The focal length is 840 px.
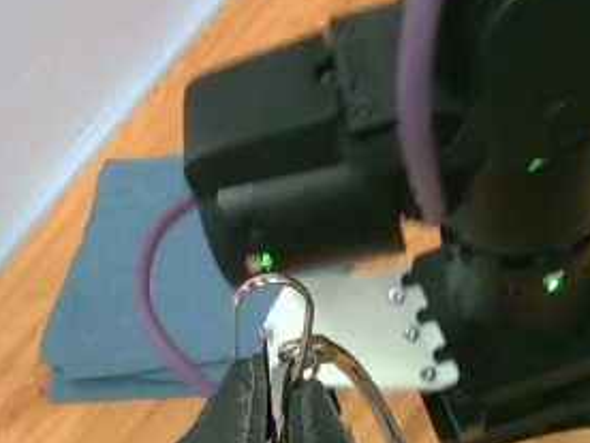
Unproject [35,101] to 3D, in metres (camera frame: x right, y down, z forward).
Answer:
(-0.238, -0.109, 0.770)

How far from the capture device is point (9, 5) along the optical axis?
2.392 ft

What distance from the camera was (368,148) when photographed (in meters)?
0.23

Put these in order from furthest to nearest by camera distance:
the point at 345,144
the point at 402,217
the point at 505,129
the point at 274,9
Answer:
the point at 274,9
the point at 402,217
the point at 345,144
the point at 505,129

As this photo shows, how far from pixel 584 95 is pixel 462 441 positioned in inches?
6.12

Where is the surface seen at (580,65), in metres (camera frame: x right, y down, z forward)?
(0.064, -0.035, 0.191)

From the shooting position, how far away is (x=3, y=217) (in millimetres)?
782

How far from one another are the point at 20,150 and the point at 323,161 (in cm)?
59.7

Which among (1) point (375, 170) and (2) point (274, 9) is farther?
(2) point (274, 9)

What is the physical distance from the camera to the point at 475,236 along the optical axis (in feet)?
0.86

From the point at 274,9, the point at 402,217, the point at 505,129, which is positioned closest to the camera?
the point at 505,129

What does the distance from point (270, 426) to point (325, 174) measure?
0.451ft

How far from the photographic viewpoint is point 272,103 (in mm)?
241

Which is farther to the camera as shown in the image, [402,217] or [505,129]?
[402,217]

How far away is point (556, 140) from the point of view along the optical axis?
0.690 ft

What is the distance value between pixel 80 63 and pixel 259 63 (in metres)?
0.57

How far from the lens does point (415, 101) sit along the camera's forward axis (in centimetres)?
20.8

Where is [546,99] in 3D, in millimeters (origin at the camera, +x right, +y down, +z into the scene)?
(58, -28, 197)

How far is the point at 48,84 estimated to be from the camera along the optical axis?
2.535 ft

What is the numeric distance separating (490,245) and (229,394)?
0.511 feet

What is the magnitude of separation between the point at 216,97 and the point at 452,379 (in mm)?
139

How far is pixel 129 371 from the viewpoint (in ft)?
1.94
